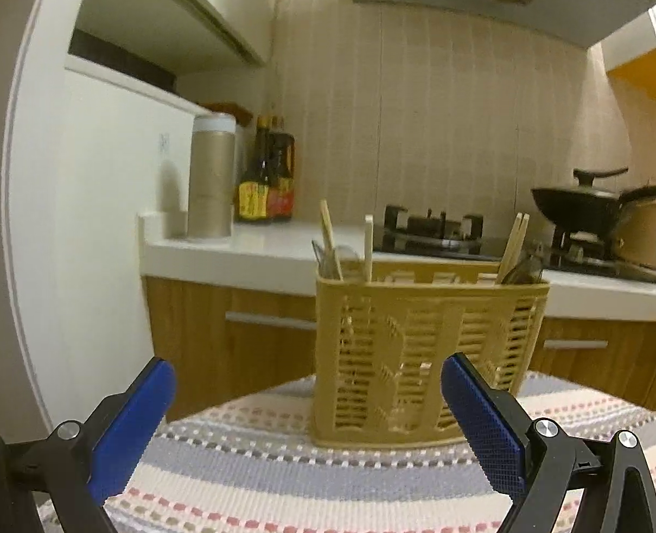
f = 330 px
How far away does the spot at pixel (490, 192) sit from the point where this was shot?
92.4 cm.
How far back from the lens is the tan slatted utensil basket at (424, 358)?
Its depth is about 22.6 cm.
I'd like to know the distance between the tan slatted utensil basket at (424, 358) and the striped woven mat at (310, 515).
I'd say 13.7 cm.
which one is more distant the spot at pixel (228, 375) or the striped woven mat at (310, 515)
The spot at pixel (228, 375), by depth.
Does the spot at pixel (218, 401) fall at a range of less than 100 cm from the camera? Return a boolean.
True
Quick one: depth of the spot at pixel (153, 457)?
The spot at pixel (153, 457) sits about 21.1 cm away.
